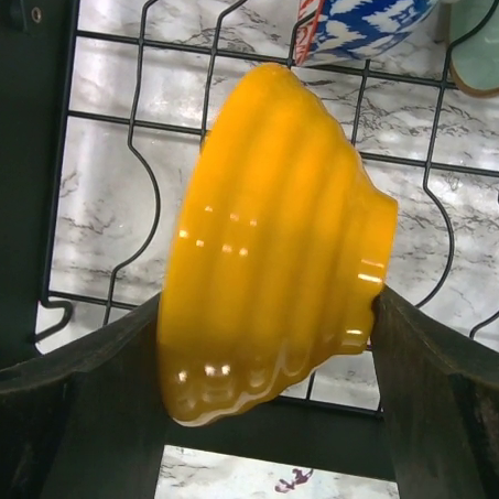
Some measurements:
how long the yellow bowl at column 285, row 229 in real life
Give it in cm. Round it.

9

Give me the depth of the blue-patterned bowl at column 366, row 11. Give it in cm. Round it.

13

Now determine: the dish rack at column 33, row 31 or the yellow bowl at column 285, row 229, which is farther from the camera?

dish rack

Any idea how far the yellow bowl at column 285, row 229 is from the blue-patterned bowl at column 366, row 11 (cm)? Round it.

7

